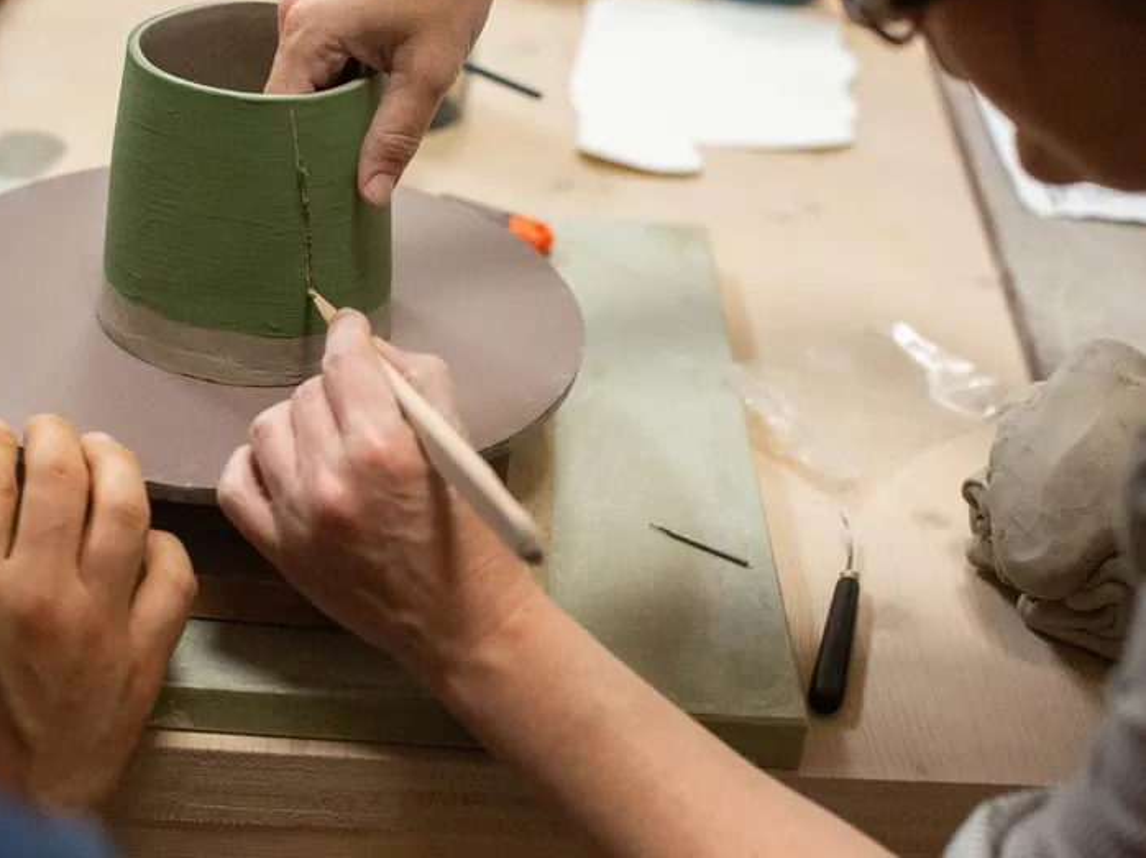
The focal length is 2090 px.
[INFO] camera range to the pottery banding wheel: 833 millimetres
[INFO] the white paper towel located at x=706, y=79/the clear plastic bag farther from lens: The white paper towel
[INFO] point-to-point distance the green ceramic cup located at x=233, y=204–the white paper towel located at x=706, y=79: 561 millimetres
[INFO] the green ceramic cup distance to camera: 820 millimetres
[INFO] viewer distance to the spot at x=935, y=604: 895 millimetres
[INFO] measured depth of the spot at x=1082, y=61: 696 millimetres
